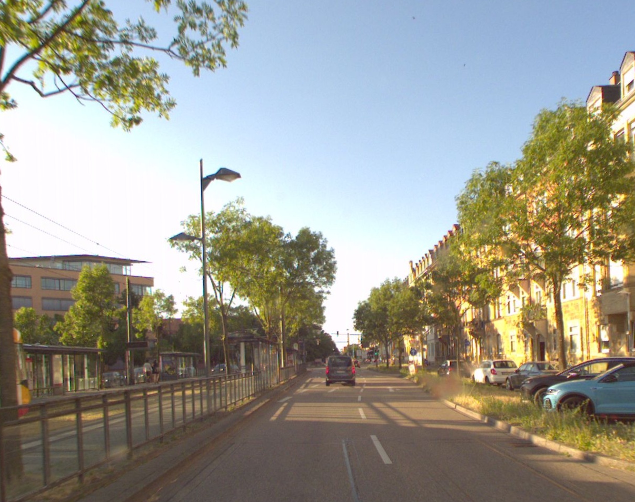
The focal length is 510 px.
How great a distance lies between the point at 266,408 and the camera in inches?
633

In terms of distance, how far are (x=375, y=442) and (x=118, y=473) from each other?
476cm

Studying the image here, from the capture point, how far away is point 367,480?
6.04m

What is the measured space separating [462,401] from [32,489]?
1353cm

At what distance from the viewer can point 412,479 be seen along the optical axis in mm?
6063

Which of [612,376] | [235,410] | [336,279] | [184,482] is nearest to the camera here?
[184,482]

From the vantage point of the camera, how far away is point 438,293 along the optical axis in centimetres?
3135

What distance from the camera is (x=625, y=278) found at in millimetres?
27370

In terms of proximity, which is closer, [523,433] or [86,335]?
[523,433]

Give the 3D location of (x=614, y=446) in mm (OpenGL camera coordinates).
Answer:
(4467, -2848, -7206)

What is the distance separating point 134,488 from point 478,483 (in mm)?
4017

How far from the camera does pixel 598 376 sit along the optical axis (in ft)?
39.6

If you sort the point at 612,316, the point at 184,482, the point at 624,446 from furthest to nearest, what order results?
the point at 612,316, the point at 624,446, the point at 184,482

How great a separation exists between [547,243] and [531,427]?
746cm

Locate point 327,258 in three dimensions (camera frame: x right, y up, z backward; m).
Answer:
(0.62, -0.54, -32.43)

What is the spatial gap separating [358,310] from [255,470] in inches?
2417

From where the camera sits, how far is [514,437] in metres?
9.57

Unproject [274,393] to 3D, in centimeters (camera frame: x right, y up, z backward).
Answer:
(-184, -602, -2138)

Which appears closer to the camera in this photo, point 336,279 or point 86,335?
point 336,279

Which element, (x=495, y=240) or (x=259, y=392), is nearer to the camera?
(x=495, y=240)

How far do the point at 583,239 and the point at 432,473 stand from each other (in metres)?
13.6

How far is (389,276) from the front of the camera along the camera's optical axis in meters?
58.7

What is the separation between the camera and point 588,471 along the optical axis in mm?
6378
